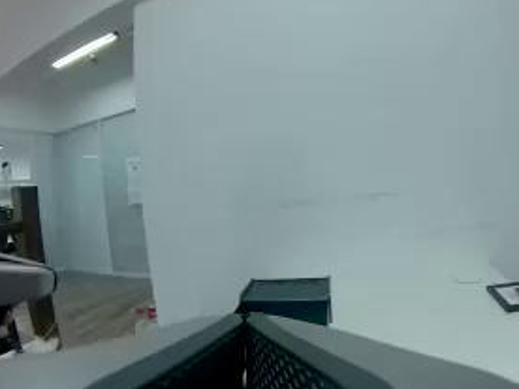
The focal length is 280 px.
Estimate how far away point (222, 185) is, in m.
1.096
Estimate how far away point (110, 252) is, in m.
3.771
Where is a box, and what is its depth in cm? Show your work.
Position in the image: (286, 301)
Edges: (239, 300), (330, 300)
Apparent span = 330 - 239 = 91 px
Real span: about 23.5 cm
Depth = focal length * real span / apparent span = 280 * 23.5 / 91 = 72.3 cm
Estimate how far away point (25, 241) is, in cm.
162.5
